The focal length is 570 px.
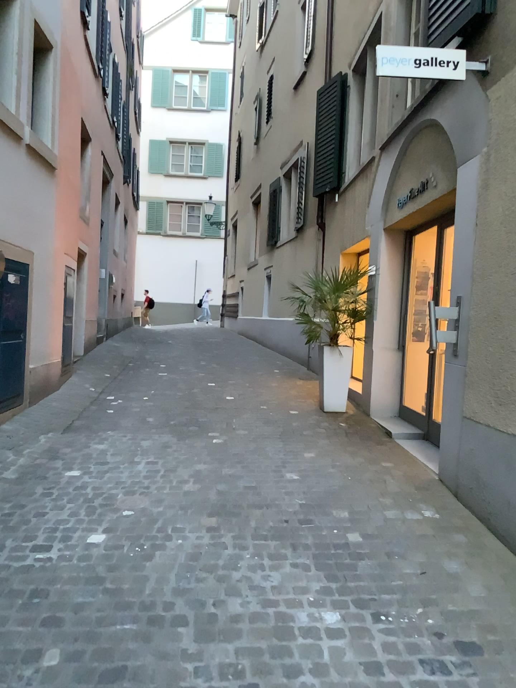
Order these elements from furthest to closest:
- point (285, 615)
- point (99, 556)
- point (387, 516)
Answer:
1. point (387, 516)
2. point (99, 556)
3. point (285, 615)

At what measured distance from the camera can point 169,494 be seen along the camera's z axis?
3.48 m

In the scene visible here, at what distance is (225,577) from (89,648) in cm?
69

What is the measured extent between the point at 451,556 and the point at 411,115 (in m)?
3.40

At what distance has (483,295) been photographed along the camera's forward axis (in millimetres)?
3521

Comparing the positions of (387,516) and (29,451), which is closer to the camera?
(387,516)

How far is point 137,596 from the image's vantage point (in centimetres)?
237

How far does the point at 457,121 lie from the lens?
413cm

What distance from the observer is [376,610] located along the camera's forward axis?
2342 mm

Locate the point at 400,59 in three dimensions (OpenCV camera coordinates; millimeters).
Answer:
(901, -1741, 3594)

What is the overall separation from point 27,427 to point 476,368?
3.55m

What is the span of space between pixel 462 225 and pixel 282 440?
2186 millimetres

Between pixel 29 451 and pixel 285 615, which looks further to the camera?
pixel 29 451

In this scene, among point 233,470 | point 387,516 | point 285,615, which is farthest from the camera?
point 233,470

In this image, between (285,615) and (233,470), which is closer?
(285,615)

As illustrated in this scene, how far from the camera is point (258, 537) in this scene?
296cm

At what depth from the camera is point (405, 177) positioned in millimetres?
4926

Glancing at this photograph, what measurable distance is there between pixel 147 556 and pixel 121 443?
6.13 feet

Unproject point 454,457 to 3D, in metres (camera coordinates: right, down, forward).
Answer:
(1.28, 0.78, 3.72)

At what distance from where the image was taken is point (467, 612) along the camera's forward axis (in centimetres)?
236

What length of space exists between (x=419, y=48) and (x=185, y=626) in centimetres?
356

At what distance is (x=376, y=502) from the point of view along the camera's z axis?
349cm

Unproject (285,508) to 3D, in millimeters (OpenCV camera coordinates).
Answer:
(164, 1006, 3357)
